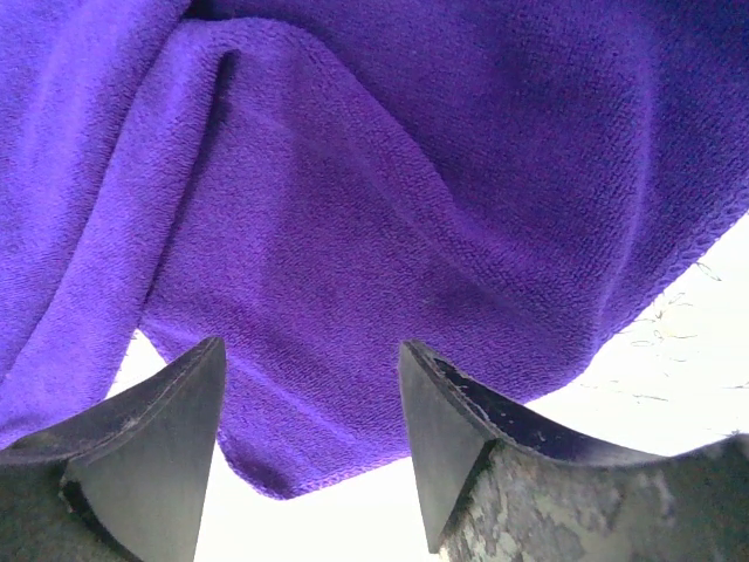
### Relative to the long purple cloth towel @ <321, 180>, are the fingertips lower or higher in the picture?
lower

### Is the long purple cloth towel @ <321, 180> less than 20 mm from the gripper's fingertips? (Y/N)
N

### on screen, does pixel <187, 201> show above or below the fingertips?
above

